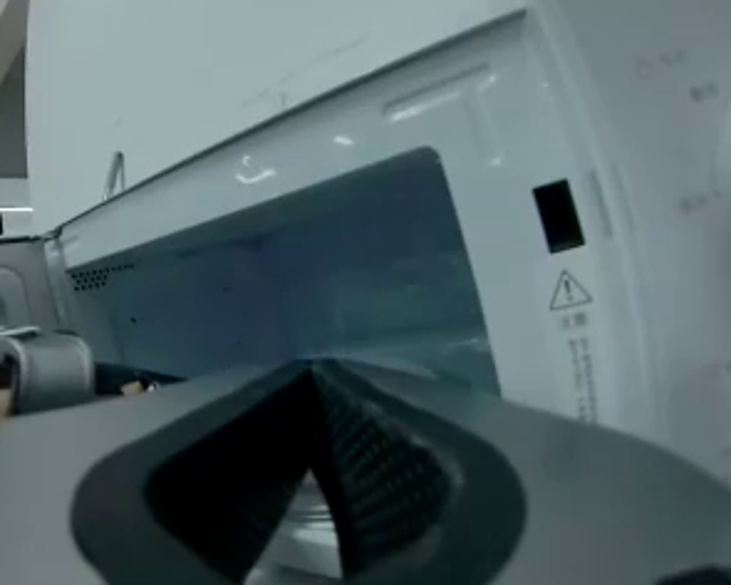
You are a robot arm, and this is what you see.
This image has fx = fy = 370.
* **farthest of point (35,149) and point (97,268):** point (35,149)
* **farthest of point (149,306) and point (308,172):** point (149,306)
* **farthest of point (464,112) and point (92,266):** point (92,266)
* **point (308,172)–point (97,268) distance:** 0.226 m
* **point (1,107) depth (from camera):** 2.099 m
